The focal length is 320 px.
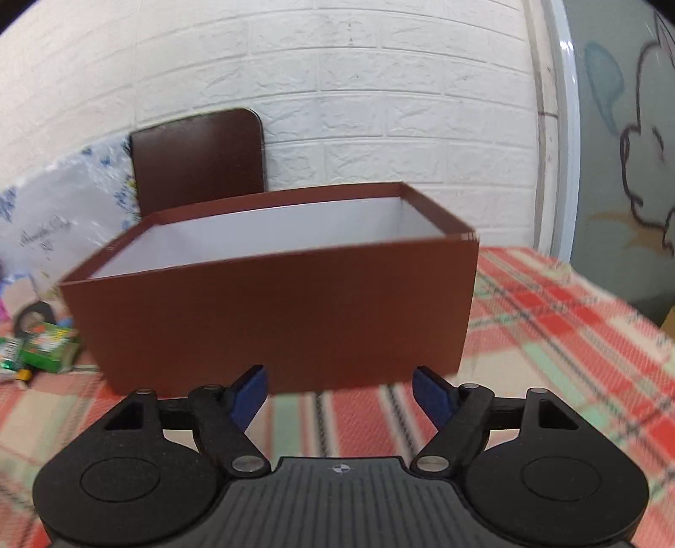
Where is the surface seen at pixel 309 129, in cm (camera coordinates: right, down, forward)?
(-4.1, -21.4, 42.8)

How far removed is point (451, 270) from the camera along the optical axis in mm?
166

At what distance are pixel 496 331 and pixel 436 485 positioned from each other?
0.227m

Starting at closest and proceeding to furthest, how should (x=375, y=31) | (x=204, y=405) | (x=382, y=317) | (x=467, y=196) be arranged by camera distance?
(x=204, y=405), (x=382, y=317), (x=375, y=31), (x=467, y=196)

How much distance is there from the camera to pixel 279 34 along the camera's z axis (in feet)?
1.206

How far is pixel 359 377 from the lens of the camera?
0.196 metres

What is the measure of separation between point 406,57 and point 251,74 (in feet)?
0.779

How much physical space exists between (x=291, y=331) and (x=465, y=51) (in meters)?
0.520

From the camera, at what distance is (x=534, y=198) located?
0.490 metres

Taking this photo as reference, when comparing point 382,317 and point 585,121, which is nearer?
point 382,317

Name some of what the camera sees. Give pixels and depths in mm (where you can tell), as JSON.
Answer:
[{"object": "white wall", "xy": [321, 83], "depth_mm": 404}, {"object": "pale panel", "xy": [626, 138]}]

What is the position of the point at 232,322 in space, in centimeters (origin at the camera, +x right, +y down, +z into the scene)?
(-6.0, 2.7, 17.1)

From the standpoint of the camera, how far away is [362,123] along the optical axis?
0.432 metres

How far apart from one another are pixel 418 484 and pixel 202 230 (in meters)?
0.337

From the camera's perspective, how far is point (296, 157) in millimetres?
440

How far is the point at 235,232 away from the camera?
12.98 inches

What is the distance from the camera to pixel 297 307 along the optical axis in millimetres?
170

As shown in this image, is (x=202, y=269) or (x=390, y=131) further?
(x=390, y=131)
